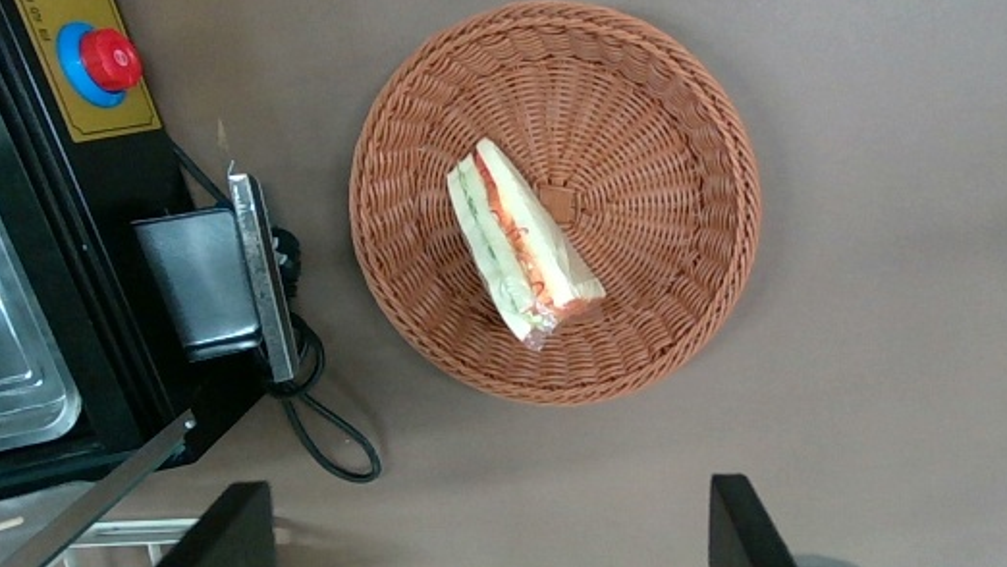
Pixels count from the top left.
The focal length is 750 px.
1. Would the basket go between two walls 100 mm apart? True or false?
false
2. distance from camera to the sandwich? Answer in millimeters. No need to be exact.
That's 499 mm.
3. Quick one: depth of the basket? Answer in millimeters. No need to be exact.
Roughly 553 mm.
